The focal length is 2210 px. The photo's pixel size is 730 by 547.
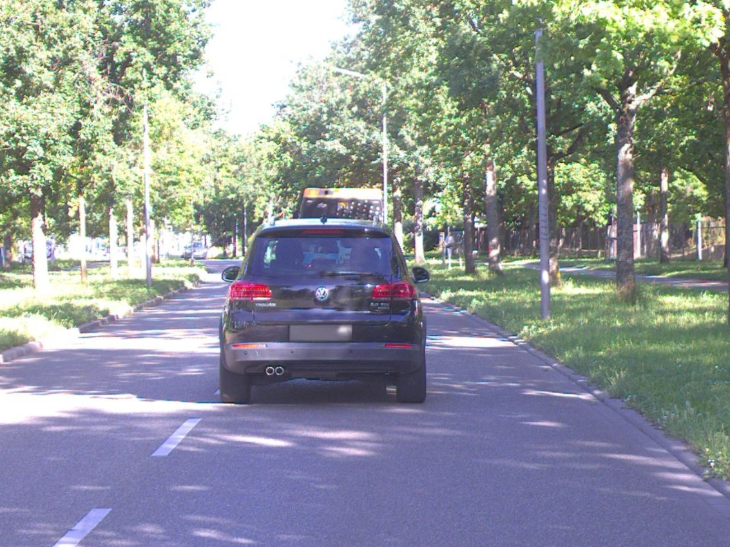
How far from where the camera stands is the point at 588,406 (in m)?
19.8

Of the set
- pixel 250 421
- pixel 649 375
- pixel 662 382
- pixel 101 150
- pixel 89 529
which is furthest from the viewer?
pixel 101 150

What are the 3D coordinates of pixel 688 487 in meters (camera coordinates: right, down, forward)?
(1.98, 1.30, 13.43)

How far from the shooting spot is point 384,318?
18.6 meters

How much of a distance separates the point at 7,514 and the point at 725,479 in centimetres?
435

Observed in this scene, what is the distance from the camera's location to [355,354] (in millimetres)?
18468

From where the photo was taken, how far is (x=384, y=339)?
18.5m

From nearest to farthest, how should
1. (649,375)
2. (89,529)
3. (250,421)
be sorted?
1. (89,529)
2. (250,421)
3. (649,375)

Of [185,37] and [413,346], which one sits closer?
[413,346]

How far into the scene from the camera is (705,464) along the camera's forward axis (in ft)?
47.8

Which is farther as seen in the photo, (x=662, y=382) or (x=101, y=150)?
(x=101, y=150)

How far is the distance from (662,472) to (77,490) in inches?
148

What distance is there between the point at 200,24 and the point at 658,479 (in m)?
43.3

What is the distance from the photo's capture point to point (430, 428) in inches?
691

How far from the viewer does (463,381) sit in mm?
23367

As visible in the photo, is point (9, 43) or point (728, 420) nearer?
point (728, 420)

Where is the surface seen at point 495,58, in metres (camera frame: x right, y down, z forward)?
(2.89, -4.77, 49.10)

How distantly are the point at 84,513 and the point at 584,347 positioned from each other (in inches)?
621

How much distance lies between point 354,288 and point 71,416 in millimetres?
3010

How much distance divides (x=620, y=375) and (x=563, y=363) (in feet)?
13.3

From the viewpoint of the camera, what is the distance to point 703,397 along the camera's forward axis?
18.3m

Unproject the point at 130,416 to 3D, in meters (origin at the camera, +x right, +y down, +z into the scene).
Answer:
(-2.07, 1.25, 19.61)

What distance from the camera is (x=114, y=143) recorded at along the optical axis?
194ft
